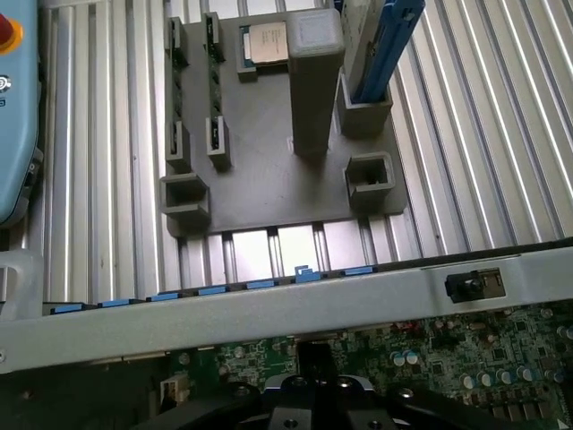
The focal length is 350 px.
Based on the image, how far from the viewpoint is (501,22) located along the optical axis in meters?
0.349

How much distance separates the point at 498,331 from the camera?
25.5cm

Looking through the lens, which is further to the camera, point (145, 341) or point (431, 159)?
point (431, 159)

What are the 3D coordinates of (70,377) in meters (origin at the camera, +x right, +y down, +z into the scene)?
(-0.100, 0.073, 0.161)

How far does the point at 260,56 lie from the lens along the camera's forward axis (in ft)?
1.061

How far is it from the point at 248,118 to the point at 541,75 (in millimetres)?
282

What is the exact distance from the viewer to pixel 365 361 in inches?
10.06

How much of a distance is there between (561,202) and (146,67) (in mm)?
407

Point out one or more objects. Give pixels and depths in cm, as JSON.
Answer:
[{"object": "grey fixture", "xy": [269, 171], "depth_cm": 31.3}]

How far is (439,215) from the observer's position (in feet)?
0.990

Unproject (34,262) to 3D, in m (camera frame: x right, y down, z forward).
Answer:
(-0.119, 0.021, 0.165)

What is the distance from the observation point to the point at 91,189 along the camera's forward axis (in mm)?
324

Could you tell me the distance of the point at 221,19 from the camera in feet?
1.153

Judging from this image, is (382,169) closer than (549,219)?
Yes

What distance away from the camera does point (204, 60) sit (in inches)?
13.43

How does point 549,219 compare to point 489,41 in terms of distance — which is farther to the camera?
point 489,41

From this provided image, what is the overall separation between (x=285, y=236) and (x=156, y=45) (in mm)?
241

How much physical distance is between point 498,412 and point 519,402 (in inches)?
0.70
